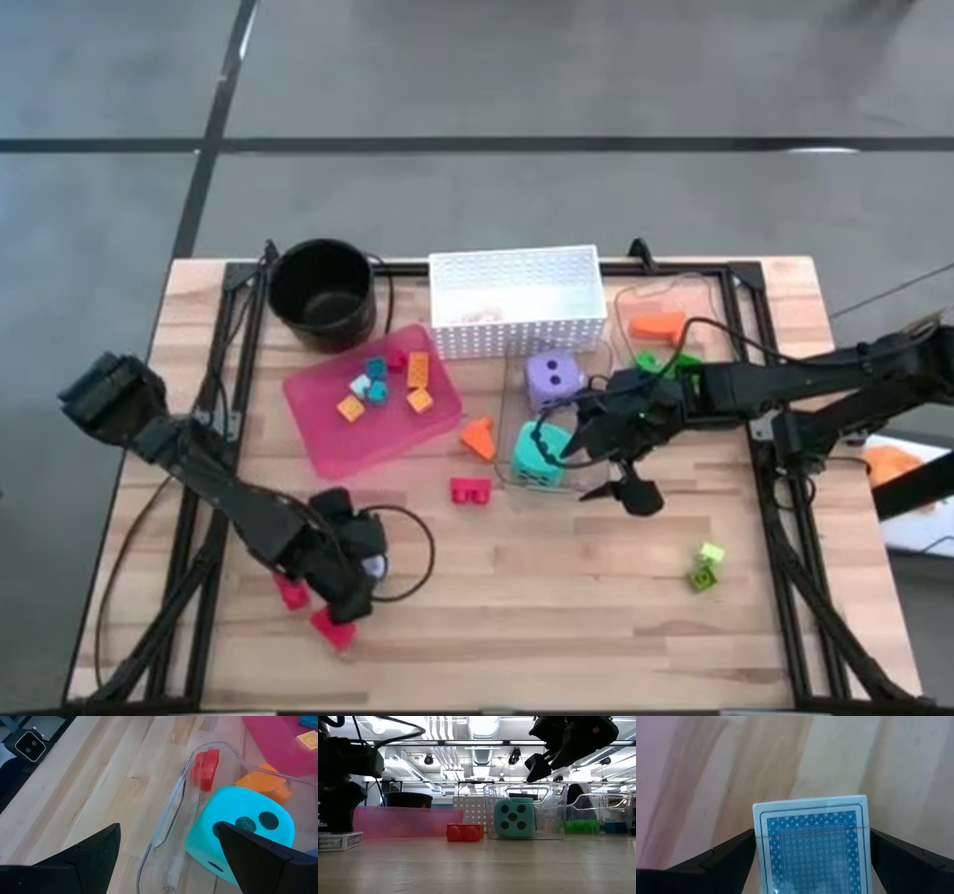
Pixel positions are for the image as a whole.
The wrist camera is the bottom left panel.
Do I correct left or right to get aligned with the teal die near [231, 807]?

Right.

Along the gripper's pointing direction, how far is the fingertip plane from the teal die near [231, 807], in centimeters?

About 4.7 cm.

